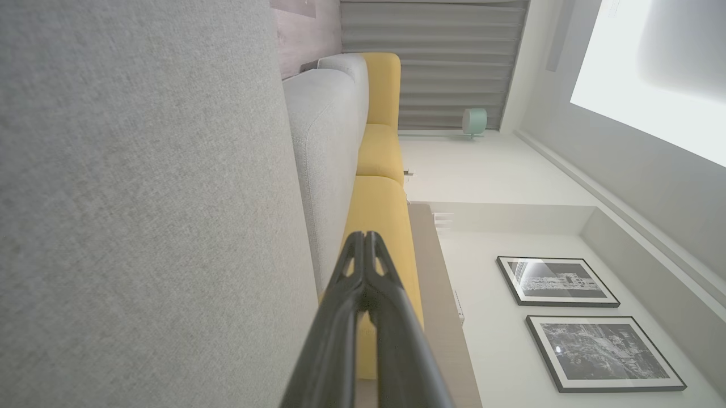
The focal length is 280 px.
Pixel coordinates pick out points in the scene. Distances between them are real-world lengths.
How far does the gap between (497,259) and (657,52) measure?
1.81m

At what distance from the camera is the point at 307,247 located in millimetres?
503

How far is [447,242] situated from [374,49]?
8.615 ft

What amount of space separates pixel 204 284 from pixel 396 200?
1420 millimetres

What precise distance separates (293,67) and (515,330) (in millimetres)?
1877

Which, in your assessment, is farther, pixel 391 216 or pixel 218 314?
pixel 391 216

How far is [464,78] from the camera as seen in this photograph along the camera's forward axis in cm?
346.1

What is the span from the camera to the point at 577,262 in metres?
1.86

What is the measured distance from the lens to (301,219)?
0.46m

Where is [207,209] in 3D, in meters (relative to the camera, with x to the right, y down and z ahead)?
(-0.109, -0.004, 0.192)

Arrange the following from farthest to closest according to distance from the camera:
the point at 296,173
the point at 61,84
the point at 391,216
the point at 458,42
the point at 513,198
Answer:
the point at 458,42 > the point at 513,198 > the point at 391,216 > the point at 296,173 > the point at 61,84

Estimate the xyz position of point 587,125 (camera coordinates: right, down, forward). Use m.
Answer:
(2.070, -0.835, 2.468)

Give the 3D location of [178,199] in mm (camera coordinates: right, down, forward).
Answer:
(-111, -10, 166)

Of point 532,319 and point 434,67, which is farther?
point 434,67

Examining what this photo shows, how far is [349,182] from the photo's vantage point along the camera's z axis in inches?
48.93

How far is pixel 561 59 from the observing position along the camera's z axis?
285.4 cm

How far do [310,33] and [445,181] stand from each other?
1.57m

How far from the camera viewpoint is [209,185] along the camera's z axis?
19.3 centimetres

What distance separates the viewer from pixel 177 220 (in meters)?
0.17

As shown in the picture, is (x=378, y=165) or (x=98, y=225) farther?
(x=378, y=165)

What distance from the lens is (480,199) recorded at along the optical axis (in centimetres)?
218.9

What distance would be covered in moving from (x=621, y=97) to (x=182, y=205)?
3011 millimetres

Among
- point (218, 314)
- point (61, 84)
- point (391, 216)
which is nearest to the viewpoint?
point (61, 84)
